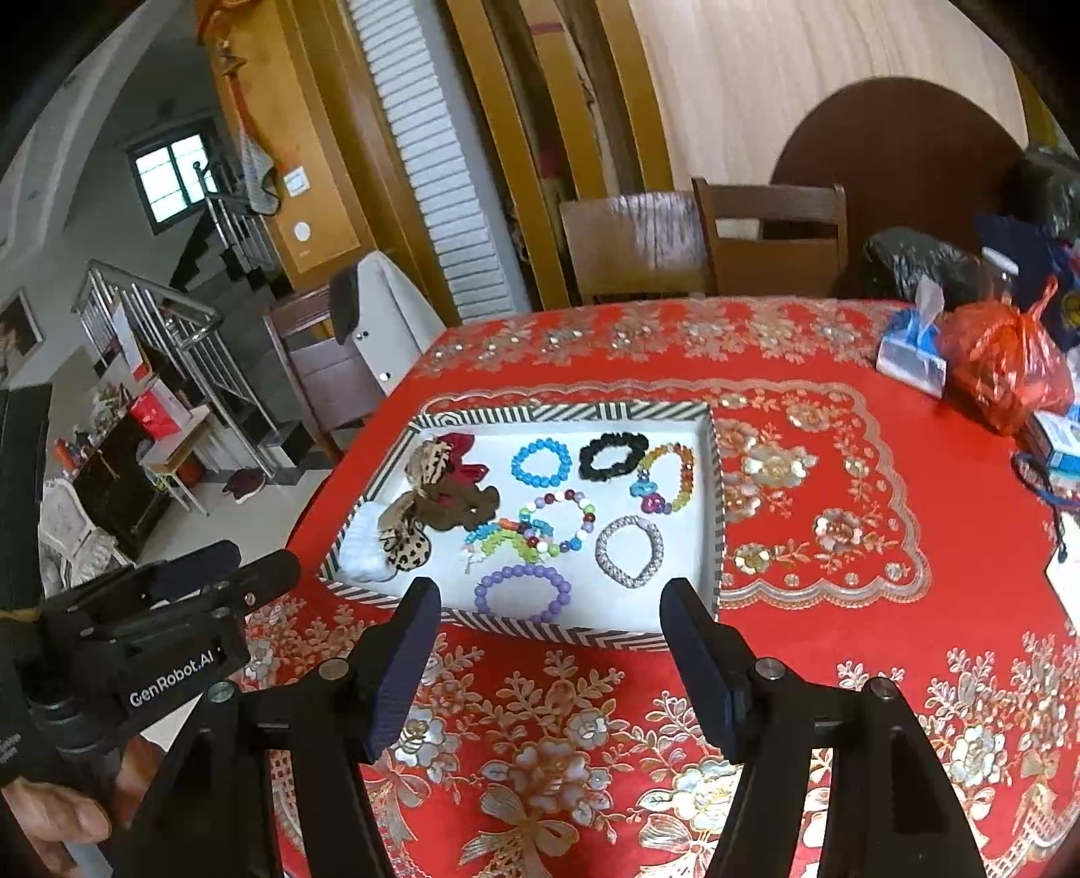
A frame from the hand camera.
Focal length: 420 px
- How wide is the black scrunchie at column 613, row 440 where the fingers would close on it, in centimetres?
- Just about 6.1 cm.
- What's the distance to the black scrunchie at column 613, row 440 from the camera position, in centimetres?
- Roughly 39.4 cm from the viewpoint.
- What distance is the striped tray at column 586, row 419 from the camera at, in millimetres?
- Estimated at 411 mm.
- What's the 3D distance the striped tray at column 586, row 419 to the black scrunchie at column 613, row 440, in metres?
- roughly 0.037 m
